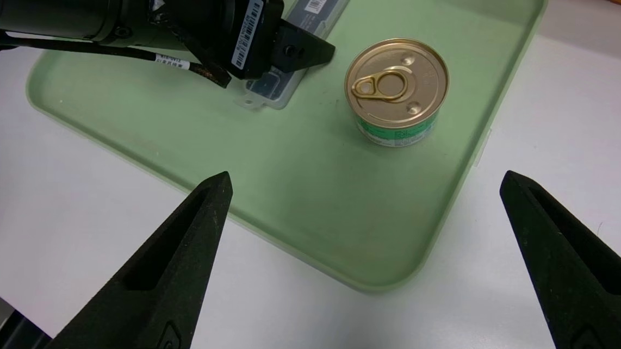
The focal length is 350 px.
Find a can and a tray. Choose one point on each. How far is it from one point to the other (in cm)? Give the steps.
Can: pixel (398, 79), depth ≈ 23.0 cm
Tray: pixel (342, 197), depth ≈ 25.1 cm
Offset in the image plane ≈ 8.5 cm
Depth offset = 25.1 - 23.0 = 2.1 cm
Distance = sqrt(offset in the image plane^2 + depth offset^2) = sqrt(8.5^2 + 2.1^2) = 8.8 cm
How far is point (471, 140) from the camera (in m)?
0.246
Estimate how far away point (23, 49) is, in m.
0.345
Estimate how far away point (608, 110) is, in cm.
23.7
